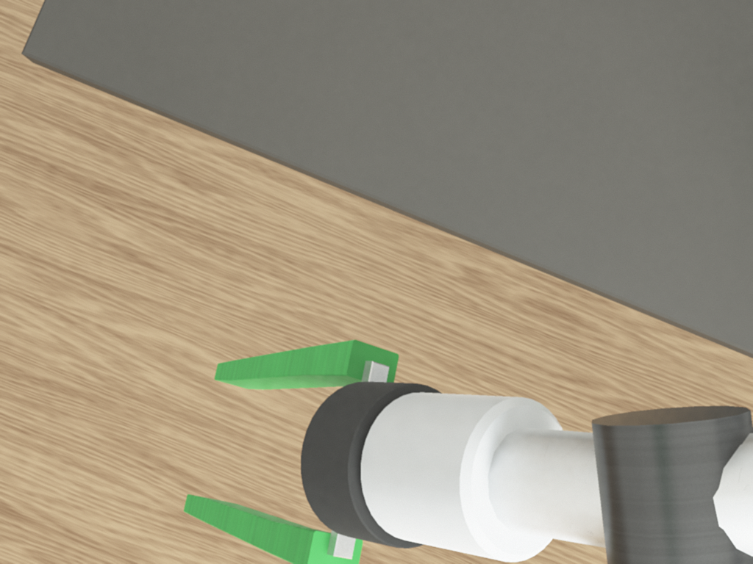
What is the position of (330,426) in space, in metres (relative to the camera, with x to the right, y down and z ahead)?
(-0.020, 0.062, 0.454)

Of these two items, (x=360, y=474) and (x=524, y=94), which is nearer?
(x=360, y=474)

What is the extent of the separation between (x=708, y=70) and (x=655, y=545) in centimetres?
50.1

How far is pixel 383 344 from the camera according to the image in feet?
5.244

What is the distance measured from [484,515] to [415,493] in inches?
1.20

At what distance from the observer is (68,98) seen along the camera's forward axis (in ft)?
5.301

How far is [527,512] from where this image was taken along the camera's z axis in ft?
1.254

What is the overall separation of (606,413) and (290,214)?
1.861 feet

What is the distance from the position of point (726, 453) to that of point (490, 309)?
127.2 cm

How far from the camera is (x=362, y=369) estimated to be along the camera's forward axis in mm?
495

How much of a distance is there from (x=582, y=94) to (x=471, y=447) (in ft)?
1.379

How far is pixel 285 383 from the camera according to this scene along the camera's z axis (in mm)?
553

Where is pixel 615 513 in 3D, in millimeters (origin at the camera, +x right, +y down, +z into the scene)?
(78, 76, 343)

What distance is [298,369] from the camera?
1.715ft

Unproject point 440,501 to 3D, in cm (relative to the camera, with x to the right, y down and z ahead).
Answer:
(2.4, 8.4, 39.9)

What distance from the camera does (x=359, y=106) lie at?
2.451 feet

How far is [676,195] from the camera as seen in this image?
74.4cm

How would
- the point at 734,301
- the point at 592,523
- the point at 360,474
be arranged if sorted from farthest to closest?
the point at 734,301, the point at 360,474, the point at 592,523

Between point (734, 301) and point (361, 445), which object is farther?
point (734, 301)

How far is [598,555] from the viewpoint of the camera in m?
1.583

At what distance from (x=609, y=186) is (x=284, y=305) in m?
0.915

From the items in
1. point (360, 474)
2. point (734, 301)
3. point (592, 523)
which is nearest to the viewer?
point (592, 523)

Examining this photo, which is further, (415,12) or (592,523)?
(415,12)
